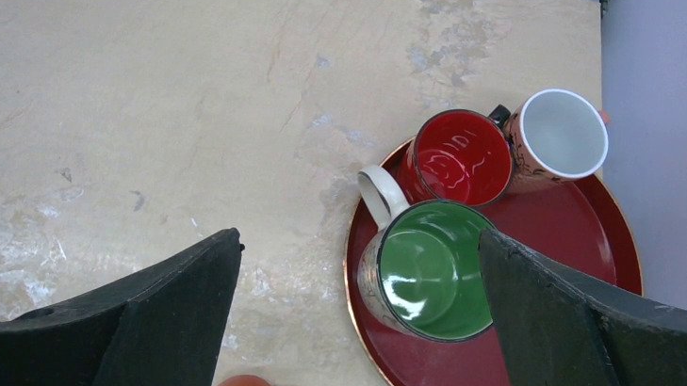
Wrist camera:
1. Drawing a vertical line through the white cup @ (562, 136), how many of the green-inside mug @ (432, 272) and the white cup @ (562, 136) lie strictly to its left in the picture: none or one?
one
2. Does the white cup @ (562, 136) lie within pixel columns width / 2 to width?
yes
3. Which direction, right or left, do you sweep the green-inside mug @ (432, 272) to get it closer to the gripper, as the camera sees it?
left
4. Using screen coordinates where y increases downward, is the dy needed to move a cursor from the red cup @ (460, 156) to the green-inside mug @ (432, 272) negative or positive?
positive
